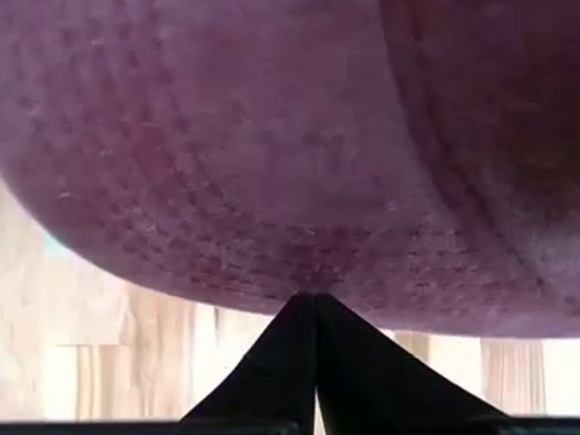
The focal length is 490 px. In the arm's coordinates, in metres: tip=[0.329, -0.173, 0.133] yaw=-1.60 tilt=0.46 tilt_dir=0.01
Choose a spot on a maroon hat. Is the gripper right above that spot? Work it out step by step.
Maroon hat: pixel (425, 136)
Where the gripper would land: (298, 295)
Gap right in the picture ≈ 0.020 m
Gap up in the picture ≈ 0.037 m
Picture right, in the arm's axes = (cos(yaw), sin(yaw)) = (cos(-1.60), sin(-1.60)) = (-0.029, -1.000)
Picture up, in the arm's axes = (-sin(yaw), cos(yaw)) = (1.000, -0.029)
Move = gap right × picture right + gap up × picture up = 0.020 × (-0.029, -1.000) + 0.037 × (1.000, -0.029) = (0.036, -0.021) m
New position = tip + move = (0.329, -0.173) + (0.036, -0.021) = (0.365, -0.194) m
Distance to move = √(0.036² + (-0.021)²) = 0.042 m
Lined up (within 0.02 m)? 0.042 ≥ 0.02, so no
